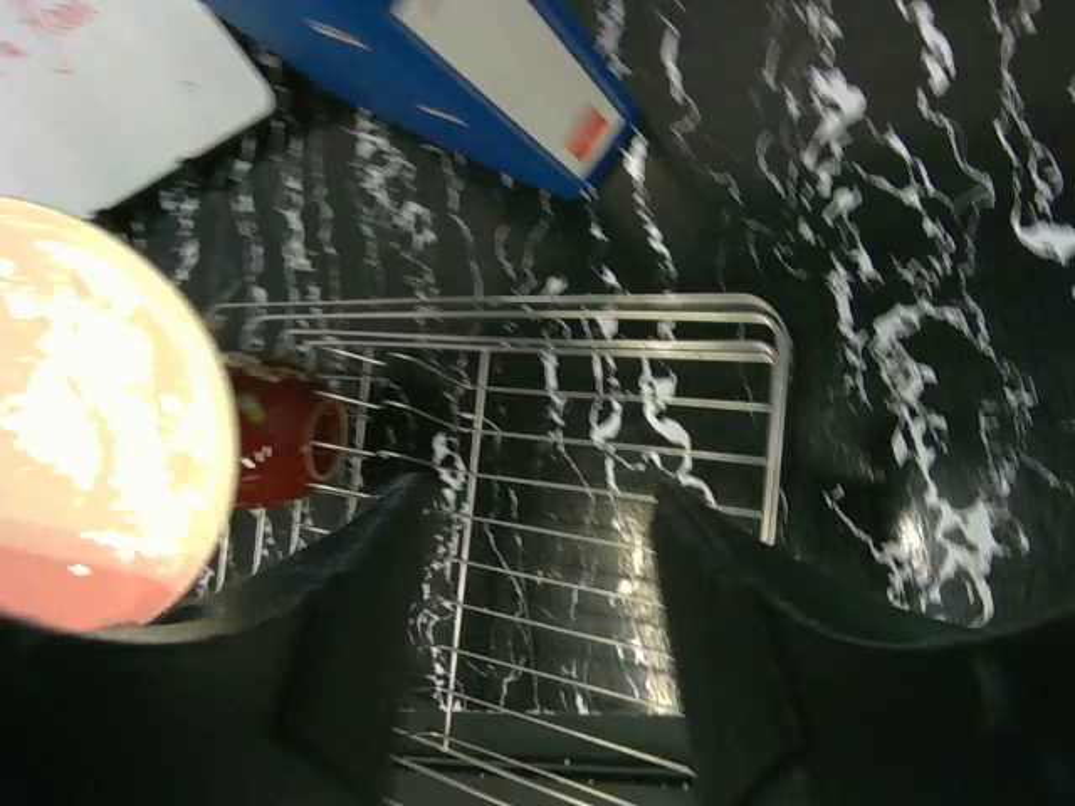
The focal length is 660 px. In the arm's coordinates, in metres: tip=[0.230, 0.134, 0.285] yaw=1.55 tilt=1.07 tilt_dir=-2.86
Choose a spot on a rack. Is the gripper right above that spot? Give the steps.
Rack: pixel (622, 435)
Going straight down, the gripper lands at: (768, 491)
Error right in the picture ≈ -0.090 m
Error up in the picture ≈ 0.037 m
Picture right, in the arm's axes = (cos(yaw), sin(yaw)) = (cos(1.55), sin(1.55)) = (0.021, 1.000)
Picture up, in the arm's axes = (-sin(yaw), cos(yaw)) = (-1.000, 0.021)
Move = error right × picture right + error up × picture up = -0.090 × (0.021, 1.000) + 0.037 × (-1.000, 0.021) = (-0.039, -0.089) m
New position = tip + move = (0.230, 0.134) + (-0.039, -0.089) = (0.191, 0.045) m
Length of the move = √((-0.039)² + (-0.089)²) = 0.097 m
Lined up (within 0.02 m)? 0.097 ≥ 0.02, so no
